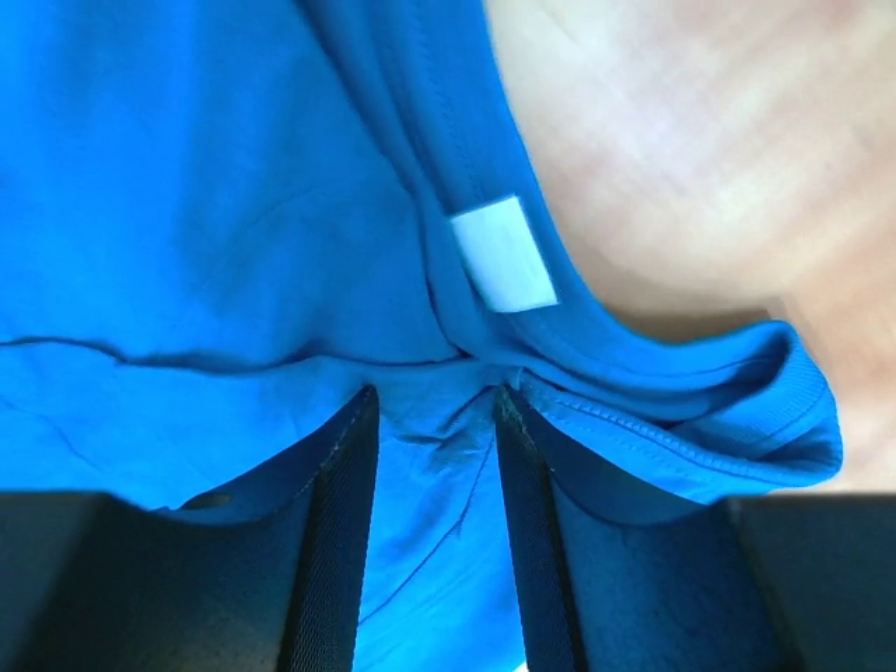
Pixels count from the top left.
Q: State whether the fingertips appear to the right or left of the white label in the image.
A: left
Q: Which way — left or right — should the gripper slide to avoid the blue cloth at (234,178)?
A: right
